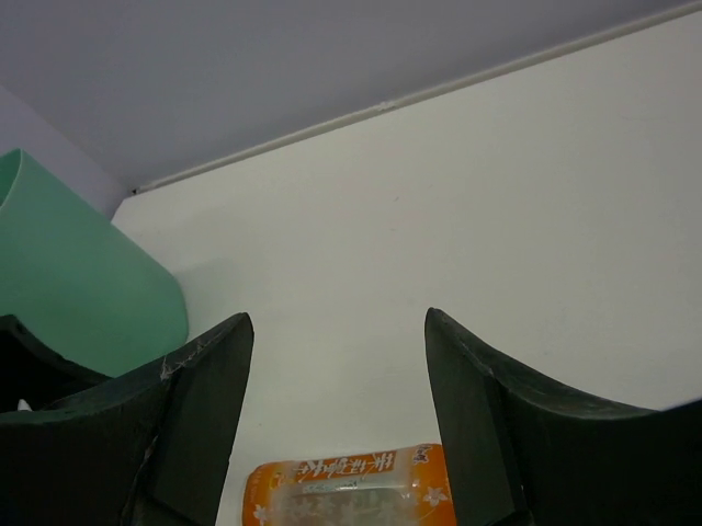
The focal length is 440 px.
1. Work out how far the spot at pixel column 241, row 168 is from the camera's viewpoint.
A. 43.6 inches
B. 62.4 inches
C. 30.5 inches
C.
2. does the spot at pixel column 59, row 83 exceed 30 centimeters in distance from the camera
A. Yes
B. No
A.
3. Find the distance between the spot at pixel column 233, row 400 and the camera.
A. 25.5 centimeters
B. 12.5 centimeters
B.
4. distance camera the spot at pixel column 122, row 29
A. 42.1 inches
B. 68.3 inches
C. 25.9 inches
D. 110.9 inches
C.
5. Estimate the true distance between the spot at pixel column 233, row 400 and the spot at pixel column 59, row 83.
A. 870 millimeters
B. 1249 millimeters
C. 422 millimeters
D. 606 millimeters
A.
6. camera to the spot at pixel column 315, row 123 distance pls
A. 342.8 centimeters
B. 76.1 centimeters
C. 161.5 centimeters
B.
